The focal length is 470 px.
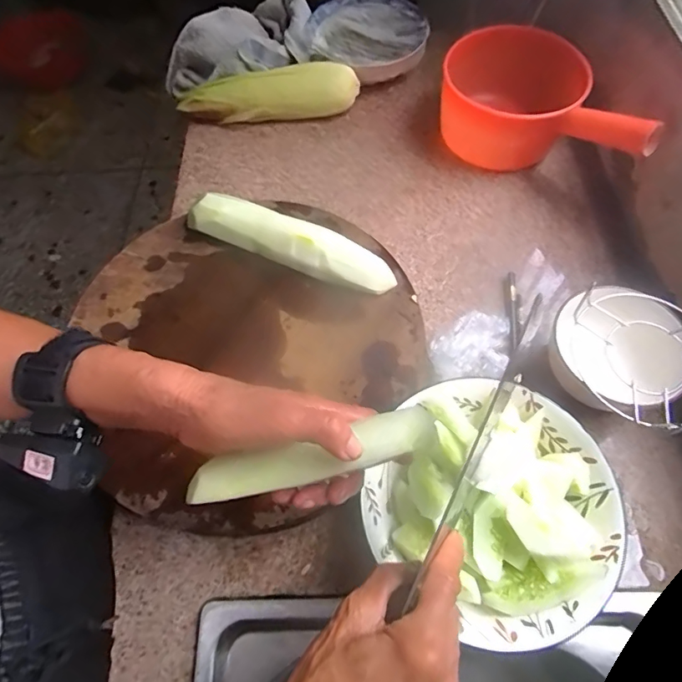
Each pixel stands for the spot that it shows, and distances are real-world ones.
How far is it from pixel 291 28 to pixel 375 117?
0.172 m

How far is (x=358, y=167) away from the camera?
630 mm

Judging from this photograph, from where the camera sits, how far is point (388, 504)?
0.402 m

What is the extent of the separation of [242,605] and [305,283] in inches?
12.25

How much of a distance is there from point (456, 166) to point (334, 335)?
317 millimetres

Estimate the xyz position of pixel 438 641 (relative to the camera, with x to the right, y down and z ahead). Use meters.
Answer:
(0.049, 0.150, 0.234)

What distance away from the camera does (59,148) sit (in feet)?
6.033

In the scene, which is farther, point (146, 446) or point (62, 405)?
point (146, 446)

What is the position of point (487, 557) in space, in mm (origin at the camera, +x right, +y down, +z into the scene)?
(112, 165, 357)

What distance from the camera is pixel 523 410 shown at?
1.381ft

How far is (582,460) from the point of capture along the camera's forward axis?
0.397 metres

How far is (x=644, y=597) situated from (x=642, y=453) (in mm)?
127

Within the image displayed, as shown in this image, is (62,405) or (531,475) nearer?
(62,405)

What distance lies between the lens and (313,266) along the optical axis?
0.500 m

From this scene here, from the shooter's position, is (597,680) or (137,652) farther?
(597,680)

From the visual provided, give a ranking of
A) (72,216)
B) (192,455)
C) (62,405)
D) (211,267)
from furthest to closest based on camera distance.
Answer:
(72,216) → (211,267) → (192,455) → (62,405)

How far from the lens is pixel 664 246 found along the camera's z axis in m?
0.517

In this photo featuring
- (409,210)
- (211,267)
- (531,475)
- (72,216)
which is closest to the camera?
(531,475)

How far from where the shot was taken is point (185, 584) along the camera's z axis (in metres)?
0.412

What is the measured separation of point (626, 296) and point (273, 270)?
35.9 cm

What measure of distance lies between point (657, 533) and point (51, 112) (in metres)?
2.311

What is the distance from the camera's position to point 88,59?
1946 mm

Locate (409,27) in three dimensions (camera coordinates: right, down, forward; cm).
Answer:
(10.0, -46.2, 69.0)
